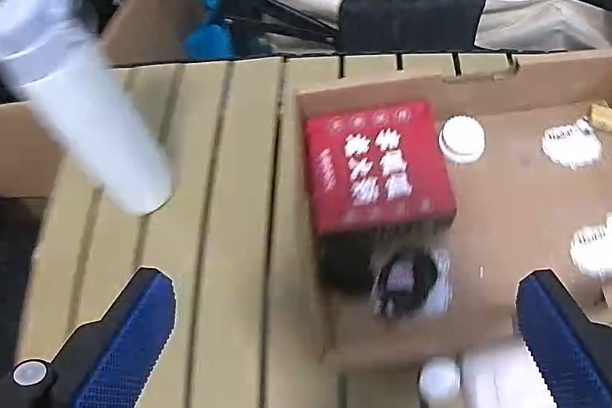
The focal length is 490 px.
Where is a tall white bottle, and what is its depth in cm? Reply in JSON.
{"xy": [87, 106], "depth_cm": 29.3}
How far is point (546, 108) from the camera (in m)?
0.44
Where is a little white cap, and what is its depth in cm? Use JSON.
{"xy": [439, 380], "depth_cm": 31.0}
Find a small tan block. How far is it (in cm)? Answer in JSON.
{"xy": [606, 114], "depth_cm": 41.8}
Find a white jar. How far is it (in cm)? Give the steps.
Pixel: (461, 139)
Edges: (462, 115), (462, 163)
Size in pixels = 163 - 115 = 48 px
Real size ≈ 4.2 cm
Distance = focal length × real size / size in pixels = 490 × 4.2 / 48 = 42.9 cm
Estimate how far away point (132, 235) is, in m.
0.40
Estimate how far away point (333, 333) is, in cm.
34.1
